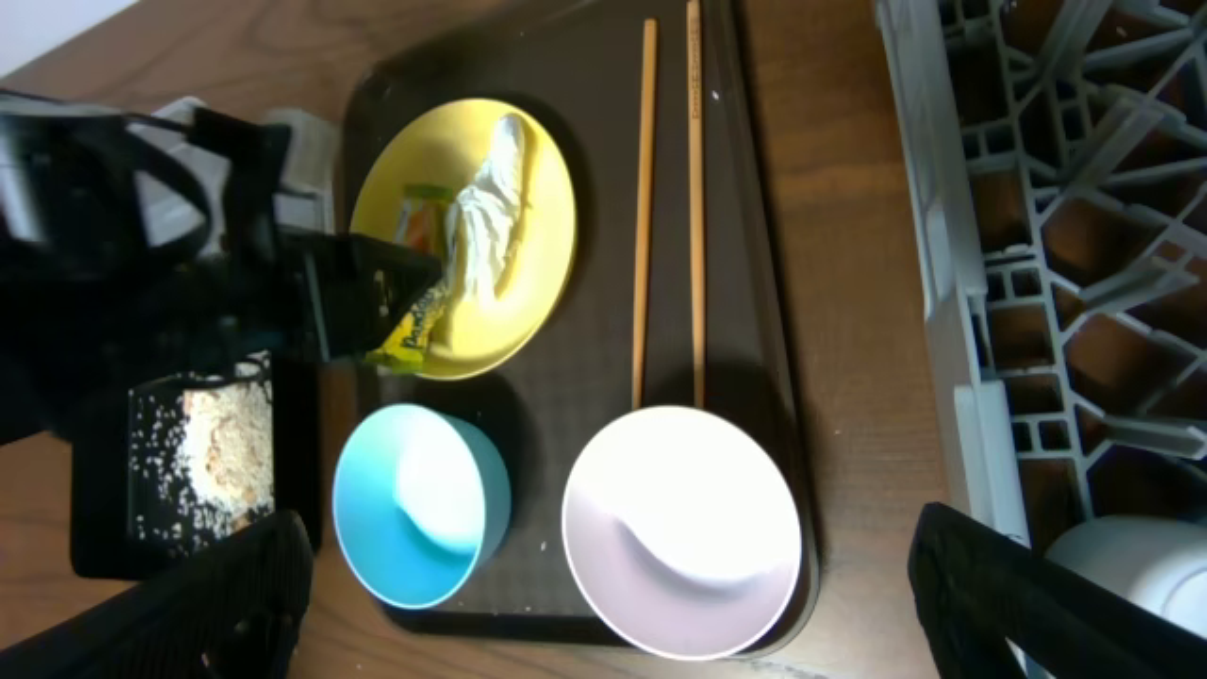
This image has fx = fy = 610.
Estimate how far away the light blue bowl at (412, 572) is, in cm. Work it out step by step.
True size ≈ 12.0 cm
Edge pixels: (350, 565), (482, 433)
Size in the image = √((482 - 350)² + (565 - 433)²) = 187 px
Distance = focal length × true size / size in the image = 610 × 12.0 / 187 = 39.1 cm
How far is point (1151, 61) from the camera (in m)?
0.256
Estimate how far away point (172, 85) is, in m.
0.594
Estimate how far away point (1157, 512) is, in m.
0.247
